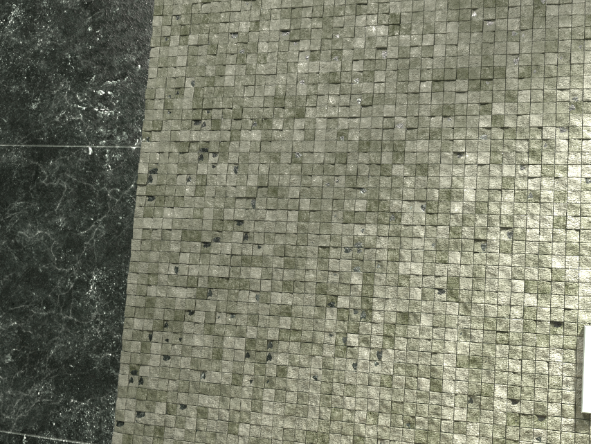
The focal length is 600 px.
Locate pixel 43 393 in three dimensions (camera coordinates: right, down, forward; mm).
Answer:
(-462, 320, 1232)

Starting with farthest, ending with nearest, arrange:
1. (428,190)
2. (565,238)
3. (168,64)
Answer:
(168,64) > (428,190) > (565,238)

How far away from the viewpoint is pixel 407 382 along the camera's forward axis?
95 cm

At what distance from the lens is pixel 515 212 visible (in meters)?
0.92

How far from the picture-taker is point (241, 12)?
3.80 ft

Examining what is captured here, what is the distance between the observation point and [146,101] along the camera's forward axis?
1.22 meters

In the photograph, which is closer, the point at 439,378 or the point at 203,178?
the point at 439,378

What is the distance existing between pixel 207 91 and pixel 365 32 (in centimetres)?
32

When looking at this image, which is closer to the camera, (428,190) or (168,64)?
(428,190)

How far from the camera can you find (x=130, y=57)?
1.25m

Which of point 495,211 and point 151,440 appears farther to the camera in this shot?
point 151,440

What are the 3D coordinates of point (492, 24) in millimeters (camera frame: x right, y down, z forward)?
(324, -329, 968)

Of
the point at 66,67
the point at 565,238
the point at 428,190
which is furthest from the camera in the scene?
the point at 66,67

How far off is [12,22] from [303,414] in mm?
997

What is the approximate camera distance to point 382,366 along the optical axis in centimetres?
97

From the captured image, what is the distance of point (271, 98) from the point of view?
43.8 inches

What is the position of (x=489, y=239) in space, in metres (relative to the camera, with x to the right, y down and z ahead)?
(0.31, 0.03, 0.93)

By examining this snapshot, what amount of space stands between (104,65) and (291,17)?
394 mm

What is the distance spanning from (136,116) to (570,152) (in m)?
0.80

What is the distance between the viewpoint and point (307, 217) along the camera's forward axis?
1.06 metres

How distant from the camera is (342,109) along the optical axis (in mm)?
1056

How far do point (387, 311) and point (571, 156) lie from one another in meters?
0.38

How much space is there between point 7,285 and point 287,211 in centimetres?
60
